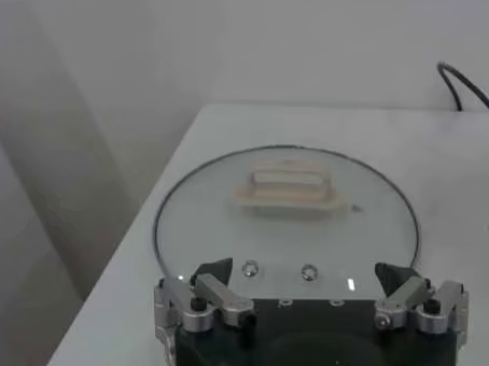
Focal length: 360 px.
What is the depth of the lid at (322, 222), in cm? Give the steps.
Real size ~ 27.6 cm
Endpoints: (156, 222), (416, 222)
Size in the image = 416 - 156 = 260 px
Depth = focal length * real size / size in the image = 360 * 27.6 / 260 = 38.2 cm
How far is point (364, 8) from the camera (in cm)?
52.2
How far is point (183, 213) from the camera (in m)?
0.380
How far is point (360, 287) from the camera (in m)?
0.311
